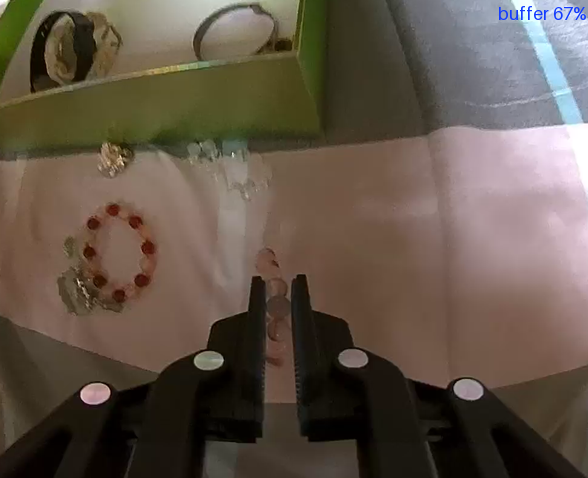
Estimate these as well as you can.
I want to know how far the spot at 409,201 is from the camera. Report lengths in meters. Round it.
approximately 0.18 m
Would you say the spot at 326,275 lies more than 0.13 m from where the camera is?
yes
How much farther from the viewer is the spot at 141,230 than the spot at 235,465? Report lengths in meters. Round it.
approximately 0.04 m
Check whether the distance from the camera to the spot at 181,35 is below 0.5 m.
yes
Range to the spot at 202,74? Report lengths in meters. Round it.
approximately 0.14 m
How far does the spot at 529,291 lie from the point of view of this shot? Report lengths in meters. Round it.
approximately 0.16 m
